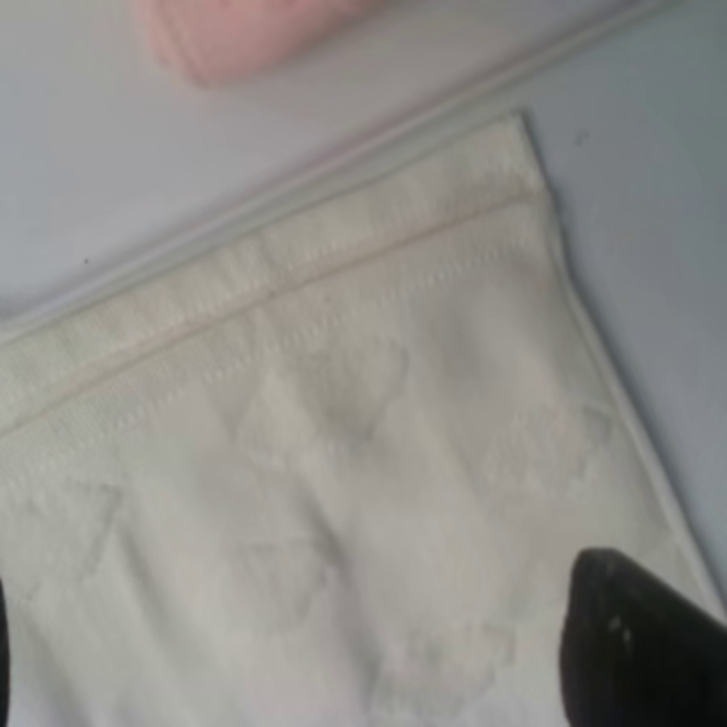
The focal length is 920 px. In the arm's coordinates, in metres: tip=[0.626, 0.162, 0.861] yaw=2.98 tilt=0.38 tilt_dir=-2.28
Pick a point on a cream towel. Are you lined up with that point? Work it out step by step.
Cream towel: at (294, 483)
Where the gripper would land: (166, 444)
Error right in the picture ≈ 0.034 m
Error up in the picture ≈ -0.013 m
Picture right, in the arm's axes = (cos(yaw), sin(yaw)) = (cos(2.98), sin(2.98)) = (-0.987, 0.161)
Picture up, in the arm's axes = (-sin(yaw), cos(yaw)) = (-0.161, -0.987)
Move = error right × picture right + error up × picture up = 0.034 × (-0.987, 0.161) + (-0.013) × (-0.161, -0.987) = (-0.031, 0.018) m
New position = tip + move = (0.626, 0.162) + (-0.031, 0.018) = (0.595, 0.180) m
Length of the move = √((-0.031)² + 0.018²) = 0.036 m
Lined up (within 0.02 m)? 0.036 ≥ 0.02, so no
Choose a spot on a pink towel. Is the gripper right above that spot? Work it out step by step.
Pink towel: at (214, 41)
Where the gripper would land: (166, 444)
Error right in the picture ≈ 0.015 m
Error up in the picture ≈ 0.106 m
Picture right, in the arm's axes = (cos(yaw), sin(yaw)) = (cos(2.98), sin(2.98)) = (-0.987, 0.161)
Picture up, in the arm's axes = (-sin(yaw), cos(yaw)) = (-0.161, -0.987)
Move = error right × picture right + error up × picture up = 0.015 × (-0.987, 0.161) + 0.106 × (-0.161, -0.987) = (-0.032, -0.102) m
New position = tip + move = (0.626, 0.162) + (-0.032, -0.102) = (0.594, 0.060) m
Length of the move = √((-0.032)² + (-0.102)²) = 0.107 m
Lined up (within 0.02 m)? 0.107 ≥ 0.02, so no
